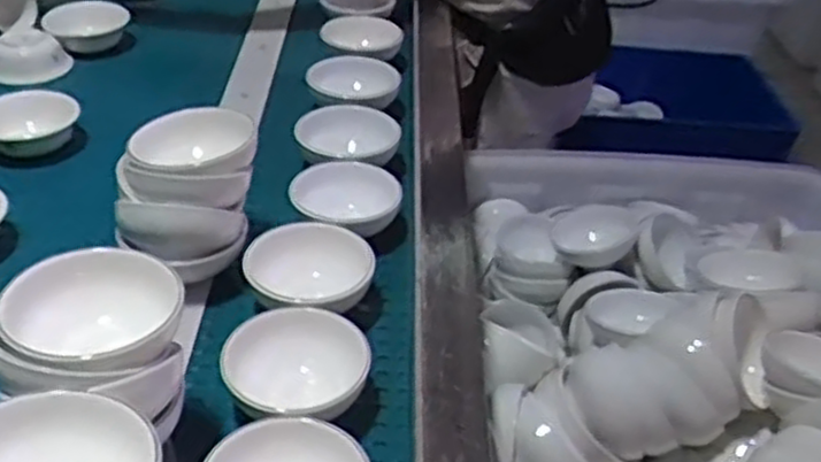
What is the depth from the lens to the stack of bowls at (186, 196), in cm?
80.7
